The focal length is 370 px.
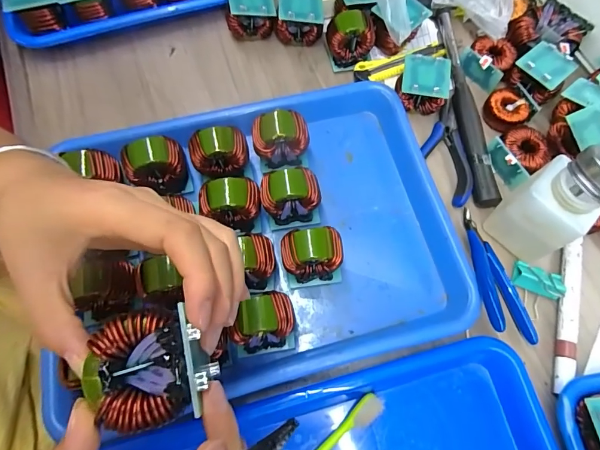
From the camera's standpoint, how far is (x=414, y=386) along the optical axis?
0.949ft

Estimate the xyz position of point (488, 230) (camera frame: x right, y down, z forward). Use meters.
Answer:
(0.178, 0.005, 0.337)

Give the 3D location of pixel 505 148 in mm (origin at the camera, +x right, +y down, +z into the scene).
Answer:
(195, -73, 338)

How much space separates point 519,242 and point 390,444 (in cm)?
19.8

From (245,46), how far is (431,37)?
0.213 metres

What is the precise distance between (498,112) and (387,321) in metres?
0.240

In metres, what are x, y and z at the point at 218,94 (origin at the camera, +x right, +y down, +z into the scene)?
(-0.087, -0.140, 0.410)

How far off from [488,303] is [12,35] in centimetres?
50.5

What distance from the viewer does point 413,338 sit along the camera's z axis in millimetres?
276

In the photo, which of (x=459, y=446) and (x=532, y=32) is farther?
(x=532, y=32)

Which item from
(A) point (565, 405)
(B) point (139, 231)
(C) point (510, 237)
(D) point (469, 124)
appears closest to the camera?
(B) point (139, 231)

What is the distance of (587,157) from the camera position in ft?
0.803

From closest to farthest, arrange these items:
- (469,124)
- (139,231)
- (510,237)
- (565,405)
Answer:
(139,231), (565,405), (510,237), (469,124)

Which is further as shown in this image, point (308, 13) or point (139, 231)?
point (308, 13)

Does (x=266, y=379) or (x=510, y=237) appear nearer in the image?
(x=266, y=379)

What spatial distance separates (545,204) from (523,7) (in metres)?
0.279

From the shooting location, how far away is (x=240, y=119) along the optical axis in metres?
0.358

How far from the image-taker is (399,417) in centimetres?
28.3

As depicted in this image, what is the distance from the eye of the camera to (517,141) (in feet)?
1.131

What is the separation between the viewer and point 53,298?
169 mm

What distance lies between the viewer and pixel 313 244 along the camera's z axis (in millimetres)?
286

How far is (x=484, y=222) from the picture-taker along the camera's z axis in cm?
34.0

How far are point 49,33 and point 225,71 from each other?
16.9cm
